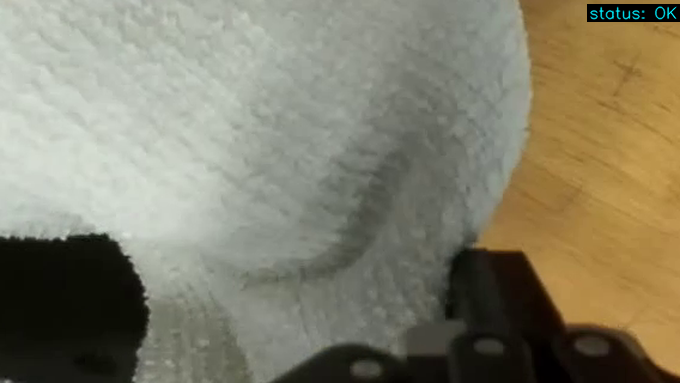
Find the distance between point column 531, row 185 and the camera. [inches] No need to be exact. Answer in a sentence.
Seen from the camera, point column 531, row 185 lies at a depth of 13 in.
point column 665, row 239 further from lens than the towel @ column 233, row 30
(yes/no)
yes
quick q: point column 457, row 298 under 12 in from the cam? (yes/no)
yes
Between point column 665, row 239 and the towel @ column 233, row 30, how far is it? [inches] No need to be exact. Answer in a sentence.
The segment joining the towel @ column 233, row 30 and point column 665, row 239 has a length of 10 in.
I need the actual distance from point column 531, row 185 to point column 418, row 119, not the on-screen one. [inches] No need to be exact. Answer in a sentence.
A string stretched from point column 531, row 185 to point column 418, row 119 would measure 8 in.
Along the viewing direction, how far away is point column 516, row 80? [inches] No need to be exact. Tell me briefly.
The scene depth at point column 516, row 80 is 6 in.
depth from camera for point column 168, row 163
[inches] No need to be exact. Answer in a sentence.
The z-distance from the camera to point column 168, row 163 is 6 in.
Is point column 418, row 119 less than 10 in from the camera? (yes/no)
yes
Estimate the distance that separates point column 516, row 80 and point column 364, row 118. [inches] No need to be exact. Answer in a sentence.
Taking depth into account, point column 516, row 80 and point column 364, row 118 are 1 in apart.
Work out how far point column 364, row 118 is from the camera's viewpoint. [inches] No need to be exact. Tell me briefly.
The scene depth at point column 364, row 118 is 6 in.
